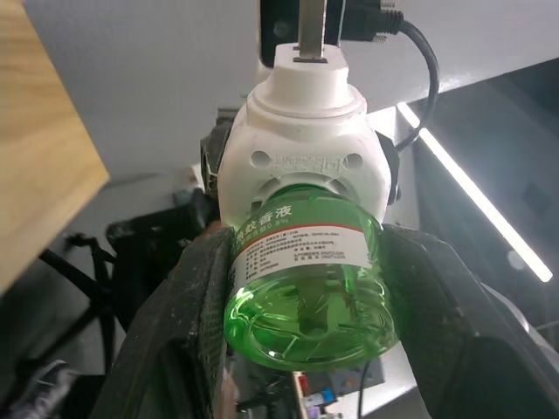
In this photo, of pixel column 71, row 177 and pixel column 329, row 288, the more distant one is pixel column 71, row 177.
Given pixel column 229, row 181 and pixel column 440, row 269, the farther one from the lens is pixel column 229, row 181.
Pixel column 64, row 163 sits 44.9 centimetres from the camera.
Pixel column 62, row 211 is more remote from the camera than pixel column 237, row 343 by 32.9 centimetres.
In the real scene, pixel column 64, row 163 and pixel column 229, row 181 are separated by 44.0 centimetres, point to point.
